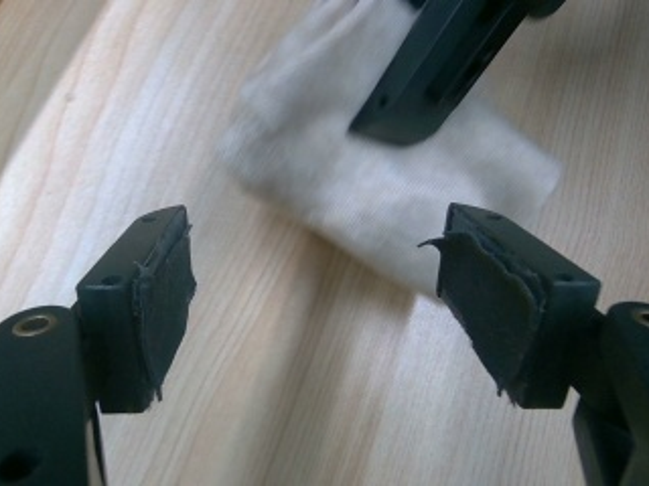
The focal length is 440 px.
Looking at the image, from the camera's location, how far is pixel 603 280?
0.168m

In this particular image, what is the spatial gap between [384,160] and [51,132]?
0.126 meters

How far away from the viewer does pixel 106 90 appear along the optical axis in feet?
0.548

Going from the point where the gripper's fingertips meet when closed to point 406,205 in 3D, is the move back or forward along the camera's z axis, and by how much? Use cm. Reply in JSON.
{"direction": "forward", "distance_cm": 2.6}

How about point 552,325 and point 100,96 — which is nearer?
point 552,325

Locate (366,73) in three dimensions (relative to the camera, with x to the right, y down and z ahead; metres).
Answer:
(0.011, -0.046, 0.122)

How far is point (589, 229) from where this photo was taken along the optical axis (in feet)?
0.568

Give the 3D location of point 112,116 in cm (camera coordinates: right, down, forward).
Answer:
(-8.3, -4.9, 16.4)

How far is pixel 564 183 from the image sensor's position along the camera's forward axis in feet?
0.583

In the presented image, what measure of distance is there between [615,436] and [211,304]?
0.115 m

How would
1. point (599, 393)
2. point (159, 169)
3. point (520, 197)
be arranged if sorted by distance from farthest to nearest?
point (159, 169), point (520, 197), point (599, 393)

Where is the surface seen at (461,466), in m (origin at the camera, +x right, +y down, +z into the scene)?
(0.043, 0.071, 0.144)

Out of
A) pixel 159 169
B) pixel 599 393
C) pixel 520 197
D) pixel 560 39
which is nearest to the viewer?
pixel 599 393

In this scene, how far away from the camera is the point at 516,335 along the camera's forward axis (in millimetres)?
82

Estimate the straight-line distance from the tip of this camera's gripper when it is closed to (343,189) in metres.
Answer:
0.029

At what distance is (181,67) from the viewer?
0.174 meters

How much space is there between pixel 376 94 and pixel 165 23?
4.46 inches

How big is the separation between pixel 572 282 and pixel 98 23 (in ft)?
0.640

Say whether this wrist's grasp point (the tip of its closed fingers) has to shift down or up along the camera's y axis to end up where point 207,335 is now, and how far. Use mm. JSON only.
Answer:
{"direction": "down", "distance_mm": 36}

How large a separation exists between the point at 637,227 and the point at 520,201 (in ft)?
0.224

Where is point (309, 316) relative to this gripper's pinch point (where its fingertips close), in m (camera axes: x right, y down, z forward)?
(-0.001, 0.030, 0.044)

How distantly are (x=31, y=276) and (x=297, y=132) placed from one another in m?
0.105

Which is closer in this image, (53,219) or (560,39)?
(53,219)

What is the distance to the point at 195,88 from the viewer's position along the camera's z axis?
17.2cm

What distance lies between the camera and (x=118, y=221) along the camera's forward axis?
15.3 centimetres

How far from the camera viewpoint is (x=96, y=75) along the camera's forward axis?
0.553ft

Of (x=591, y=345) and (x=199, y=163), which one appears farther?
(x=199, y=163)
